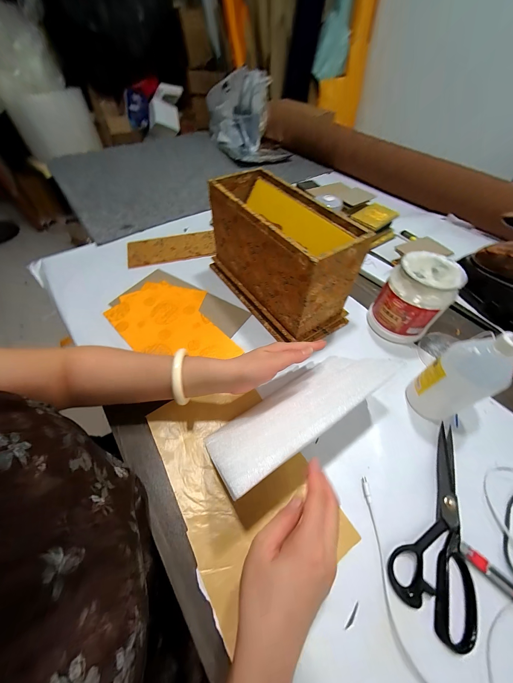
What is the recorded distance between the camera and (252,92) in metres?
0.964

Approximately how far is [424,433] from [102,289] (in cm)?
77.5

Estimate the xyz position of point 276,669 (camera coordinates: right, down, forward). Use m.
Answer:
(0.014, 0.226, 0.170)

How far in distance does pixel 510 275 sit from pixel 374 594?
2.072 ft

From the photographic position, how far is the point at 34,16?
4.416ft

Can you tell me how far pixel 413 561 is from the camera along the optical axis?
0.958 feet

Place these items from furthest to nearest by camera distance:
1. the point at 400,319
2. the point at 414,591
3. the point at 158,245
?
the point at 158,245 > the point at 400,319 > the point at 414,591

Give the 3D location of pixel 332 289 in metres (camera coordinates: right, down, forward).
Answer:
(0.124, -0.085, 0.401)

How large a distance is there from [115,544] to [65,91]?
2.241m

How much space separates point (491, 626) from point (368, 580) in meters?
0.129

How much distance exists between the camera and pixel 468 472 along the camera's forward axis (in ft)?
1.172

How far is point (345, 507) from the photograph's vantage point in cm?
32.7

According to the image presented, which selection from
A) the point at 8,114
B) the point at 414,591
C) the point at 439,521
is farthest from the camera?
the point at 8,114

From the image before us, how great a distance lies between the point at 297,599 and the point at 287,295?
354 millimetres

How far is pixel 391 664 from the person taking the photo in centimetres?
25.0

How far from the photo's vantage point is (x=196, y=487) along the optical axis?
1.118 feet

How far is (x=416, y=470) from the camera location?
0.356m

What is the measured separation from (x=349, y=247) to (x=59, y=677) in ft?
1.487

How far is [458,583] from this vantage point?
0.937 ft

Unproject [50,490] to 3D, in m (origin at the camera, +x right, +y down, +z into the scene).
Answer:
(-0.166, 0.120, 0.199)

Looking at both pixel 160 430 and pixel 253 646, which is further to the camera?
pixel 160 430

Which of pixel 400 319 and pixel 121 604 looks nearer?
pixel 121 604

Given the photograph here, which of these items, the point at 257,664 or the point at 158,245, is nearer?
the point at 257,664
